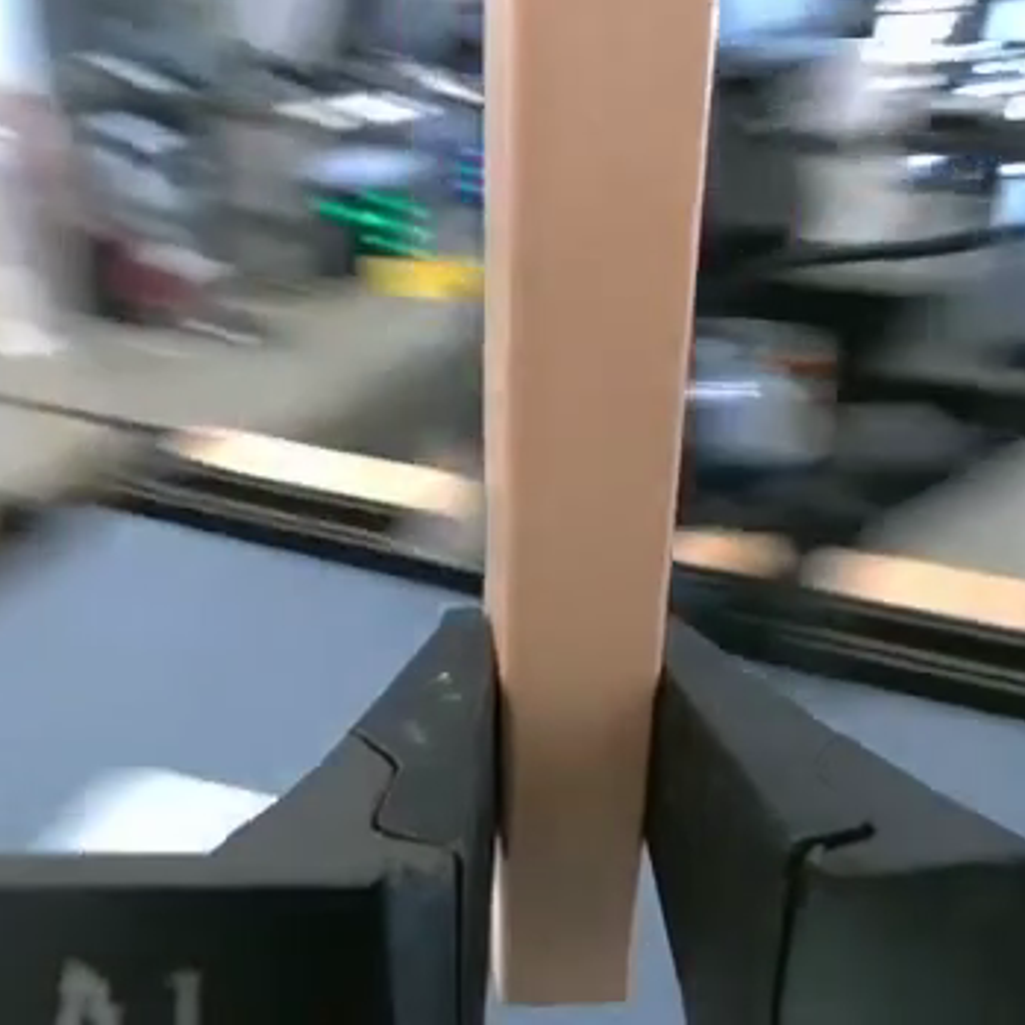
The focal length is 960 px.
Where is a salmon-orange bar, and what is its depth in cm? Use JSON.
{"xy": [594, 409], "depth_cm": 7.6}
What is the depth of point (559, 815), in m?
0.09
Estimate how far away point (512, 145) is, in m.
0.07
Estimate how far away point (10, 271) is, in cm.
399.8
